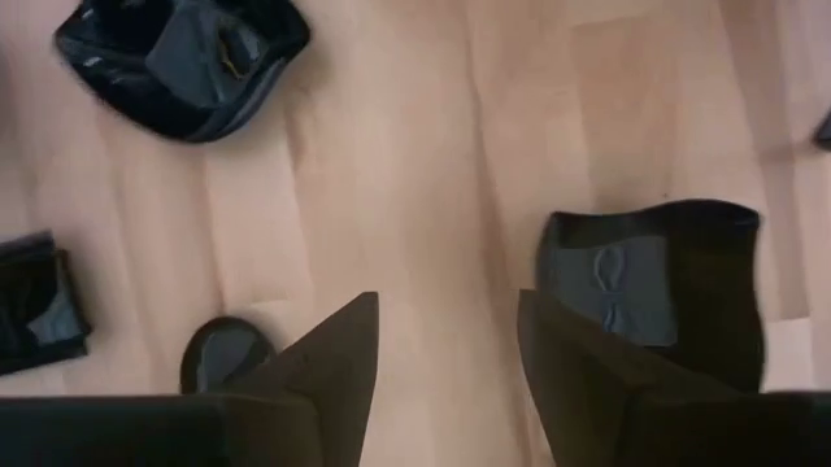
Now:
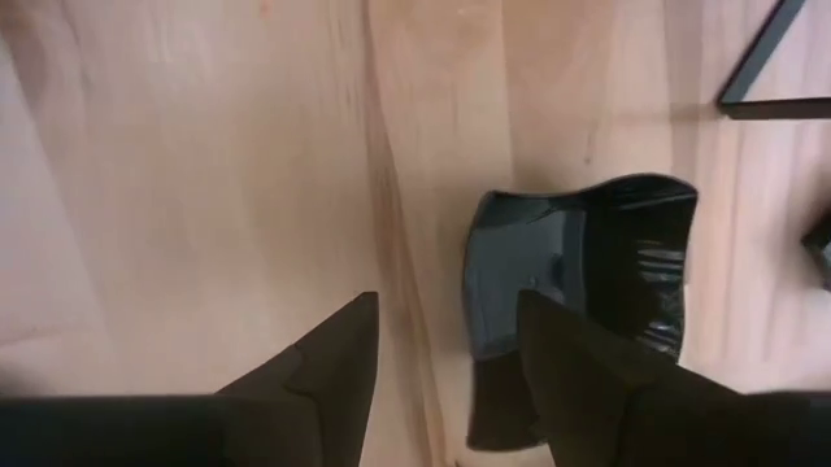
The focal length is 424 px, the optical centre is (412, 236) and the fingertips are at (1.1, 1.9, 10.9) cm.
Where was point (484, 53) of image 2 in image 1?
[565, 120]
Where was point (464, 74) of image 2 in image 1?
[549, 134]
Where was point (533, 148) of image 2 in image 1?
[611, 185]
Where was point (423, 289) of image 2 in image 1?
[517, 291]
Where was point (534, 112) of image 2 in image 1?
[612, 159]
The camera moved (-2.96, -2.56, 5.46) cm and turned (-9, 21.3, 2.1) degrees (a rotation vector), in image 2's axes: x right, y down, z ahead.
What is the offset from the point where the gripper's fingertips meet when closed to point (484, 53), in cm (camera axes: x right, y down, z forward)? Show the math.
Match in image 1: (565, 120)
Lens distortion: small
Corrected for the turn = (565, 120) rotated by (9, -21.3, -2.1) degrees = (399, 51)
Shift in x = 399 - 484 = -85 px
Pixels from centre = 399 - 412 = -13 px
Depth = (focal length * move right - pixels from centre * move ahead) / shift = (424 * (-2.96) - (-13) * 5.46) / (-85) = (-1255.04 - (-70.98)) / (-85) = -1184.06 / (-85) = 13.9 cm
Right of the camera = (x - centre x) * depth / focal length = (484 - 412) * 13.9 / 424 = 2.4 cm
Down from the camera = (y - centre y) * depth / focal length = (53 - 236) * 13.9 / 424 = -6.0 cm
Offset = (right, down, depth) - fingertips = (2.4, -6.0, 13.9) - (1.1, 1.9, 10.9) = (1.3, -7.9, 3.0) cm
Between the fingers? no
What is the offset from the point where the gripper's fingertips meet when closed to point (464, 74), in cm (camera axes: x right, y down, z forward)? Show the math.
Match in image 1: (549, 134)
Lens distortion: small
Corrected for the turn = (549, 134) rotated by (9, -21.3, -2.1) degrees = (384, 64)
Shift in x = 384 - 464 = -80 px
Pixels from centre = 384 - 412 = -28 px
Depth = (focal length * move right - pixels from centre * move ahead) / shift = (424 * (-2.96) - (-28) * 5.46) / (-80) = (-1255.04 - (-152.88)) / (-80) = -1102.16 / (-80) = 13.8 cm
Right of the camera = (x - centre x) * depth / focal length = (464 - 412) * 13.8 / 424 = 1.7 cm
Down from the camera = (y - centre y) * depth / focal length = (74 - 236) * 13.8 / 424 = -5.3 cm
Offset = (right, down, depth) - fingertips = (1.7, -5.3, 13.8) - (1.1, 1.9, 10.9) = (0.6, -7.2, 2.9) cm
Between the fingers? no
